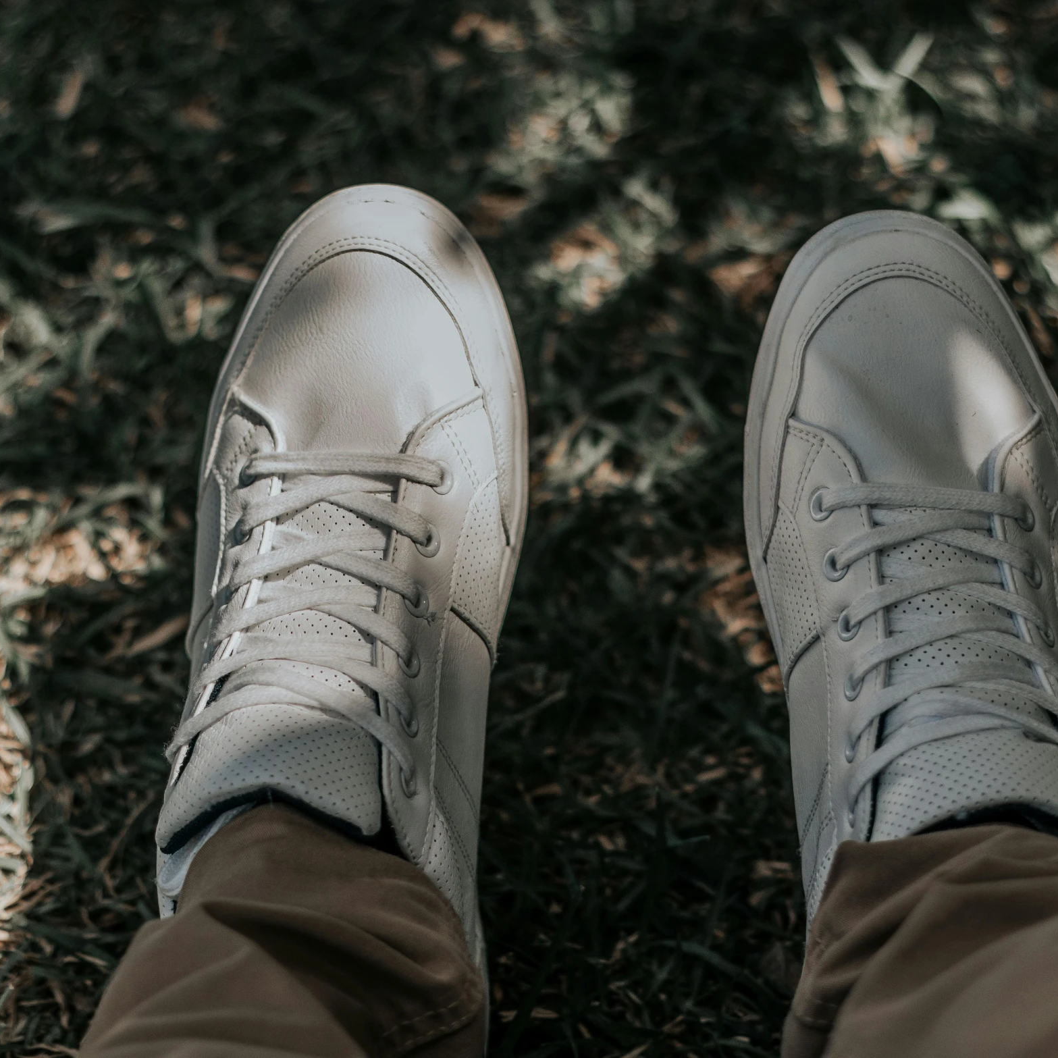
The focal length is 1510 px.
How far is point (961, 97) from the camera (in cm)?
62.0
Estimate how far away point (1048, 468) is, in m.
0.523
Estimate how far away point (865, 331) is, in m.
0.532
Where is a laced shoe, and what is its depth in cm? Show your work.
Position in the image: (354, 541)
Edge pixels: (328, 820), (391, 192)
Apparent size = √((391 - 328)² + (820 - 192)²) = 631 px
True size ≈ 21.3 cm
Distance = focal length × true size / apparent size = 1510 × 21.3 / 631 = 51.0 cm
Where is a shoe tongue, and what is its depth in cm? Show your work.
Position in the image: (287, 730)
Edge pixels: (195, 834), (348, 511)
Apparent size = √((348 - 195)² + (834 - 511)²) = 357 px
True size ≈ 10.4 cm
Distance = focal length × true size / apparent size = 1510 × 10.4 / 357 = 44.0 cm
